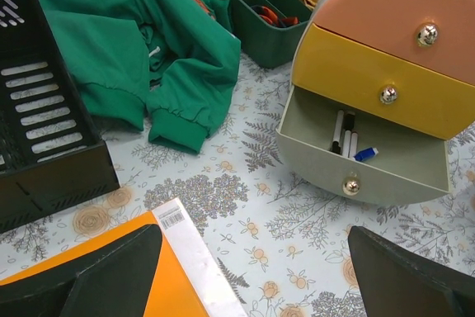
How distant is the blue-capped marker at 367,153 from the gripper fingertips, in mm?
339

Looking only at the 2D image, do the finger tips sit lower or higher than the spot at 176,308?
higher

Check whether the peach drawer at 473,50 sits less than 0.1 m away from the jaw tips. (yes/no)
no

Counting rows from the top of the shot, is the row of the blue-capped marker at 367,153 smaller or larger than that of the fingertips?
smaller

